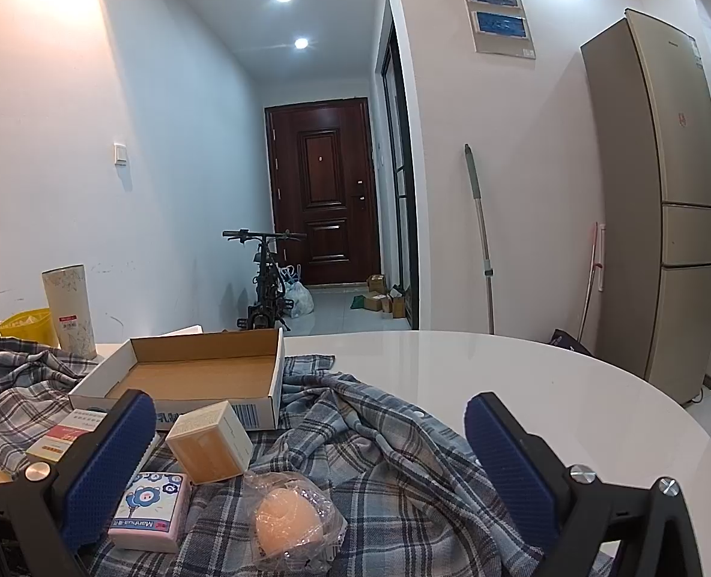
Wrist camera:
| measured depth of the white round table @ (549,384) (meters) | 0.40 |
| lens-to-tan cube box @ (210,441) distance (meters) | 0.24 |
| the point at (208,78) depth (meters) | 2.16 |
| deeper object, the point at (589,196) vs the blue cartoon @ (153,510) | point at (589,196) |
| estimated 3D distance, the mop handle @ (473,177) to the open empty cardboard box @ (195,375) (meters) | 1.36 |
| the bicycle @ (267,276) depth (from camera) (meters) | 2.57 |
| viewer distance to the mop handle @ (473,177) (meters) | 1.44 |
